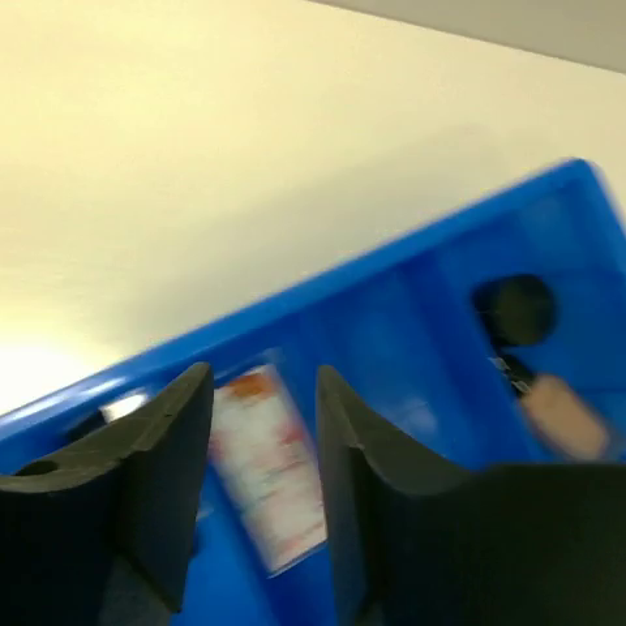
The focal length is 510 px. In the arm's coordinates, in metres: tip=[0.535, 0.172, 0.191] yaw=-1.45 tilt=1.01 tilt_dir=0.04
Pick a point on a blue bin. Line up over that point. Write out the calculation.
Blue bin: pixel (389, 318)
Spot straight below the gripper: (238, 377)
Error right in the image ≈ 0.096 m
Error up in the image ≈ 0.038 m
Image right, in the arm's axes = (cos(yaw), sin(yaw)) = (cos(-1.45), sin(-1.45)) = (0.121, -0.993)
Image up, in the arm's axes = (-sin(yaw), cos(yaw)) = (0.993, 0.121)
Move = error right · image right + error up · image up = 0.096 · (0.121, -0.993) + 0.038 · (0.993, 0.121) = (0.049, -0.091) m
Target = tip + move = (0.535, 0.172) + (0.049, -0.091) = (0.584, 0.081) m
Length of the move = √(0.049² + (-0.091)²) = 0.103 m
Lined up already (within 0.02 m)? 0.103 ≥ 0.02, so no
